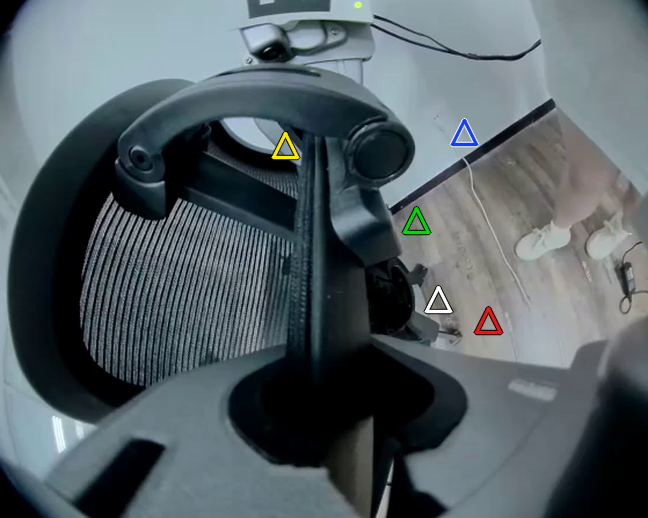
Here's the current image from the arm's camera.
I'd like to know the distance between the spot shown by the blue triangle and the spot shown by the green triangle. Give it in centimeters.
About 59.6 cm.

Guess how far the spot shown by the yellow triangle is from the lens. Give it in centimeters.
About 14.9 cm.

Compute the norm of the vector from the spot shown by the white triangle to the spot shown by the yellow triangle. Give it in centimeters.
About 100.8 cm.

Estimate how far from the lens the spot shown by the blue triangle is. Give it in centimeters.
About 61.5 cm.

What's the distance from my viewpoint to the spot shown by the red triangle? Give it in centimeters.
About 59.5 cm.

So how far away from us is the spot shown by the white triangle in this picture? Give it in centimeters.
About 83.2 cm.

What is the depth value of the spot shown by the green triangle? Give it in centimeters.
About 104.2 cm.

